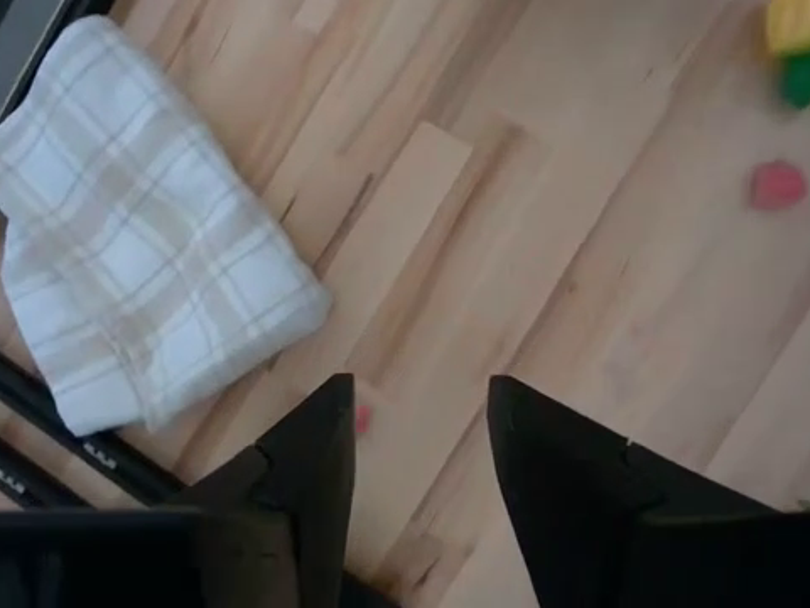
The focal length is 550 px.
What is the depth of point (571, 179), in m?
0.359
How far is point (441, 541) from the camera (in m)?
0.366
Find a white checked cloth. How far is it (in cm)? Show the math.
Position in the image: (164, 293)
Endpoints: (16, 110), (219, 389)
Apparent span = sqrt((219 - 16)**2 + (389 - 110)**2) = 345 px
Physical span ~ 22.6 cm
Depth = focal length * physical span / apparent span = 550 * 22.6 / 345 = 36.0 cm
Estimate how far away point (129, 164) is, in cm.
35.0
